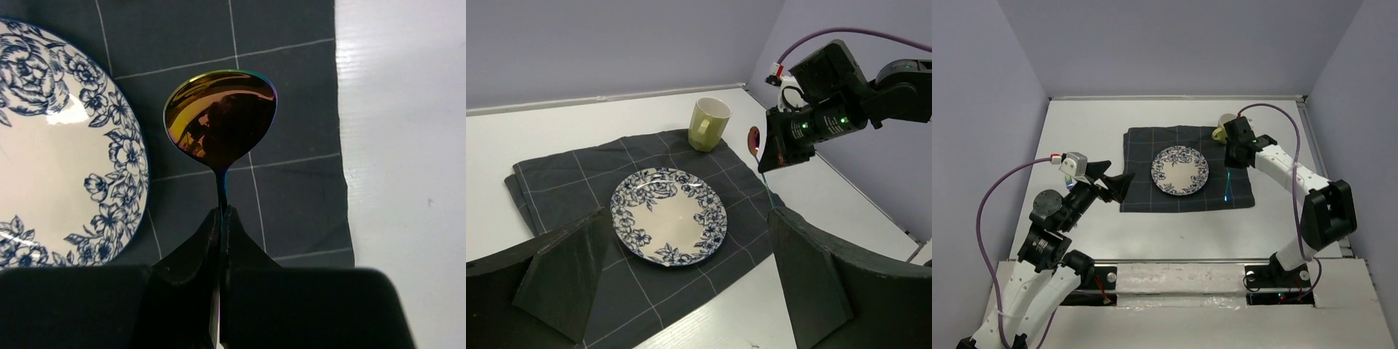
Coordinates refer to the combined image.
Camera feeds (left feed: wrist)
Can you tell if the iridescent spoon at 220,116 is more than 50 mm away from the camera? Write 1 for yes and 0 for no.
1
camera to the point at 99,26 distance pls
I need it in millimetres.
About 214 mm.
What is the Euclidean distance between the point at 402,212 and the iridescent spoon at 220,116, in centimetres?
About 21.5 cm.
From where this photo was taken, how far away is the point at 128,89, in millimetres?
About 227 mm.
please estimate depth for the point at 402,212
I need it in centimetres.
About 25.1 cm.
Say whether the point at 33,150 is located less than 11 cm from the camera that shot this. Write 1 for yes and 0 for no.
0
